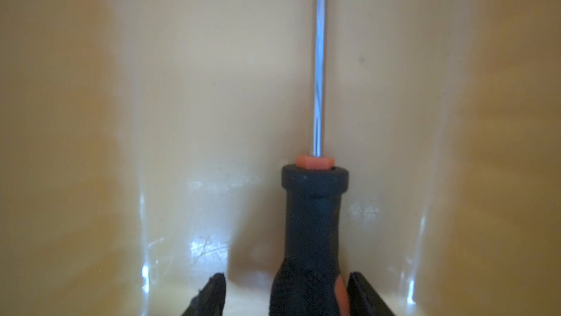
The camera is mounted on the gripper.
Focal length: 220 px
Question: To line the tool tip up with the screwdriver seen at [310, 224], do you move up or down in the image?
Answer: Up.

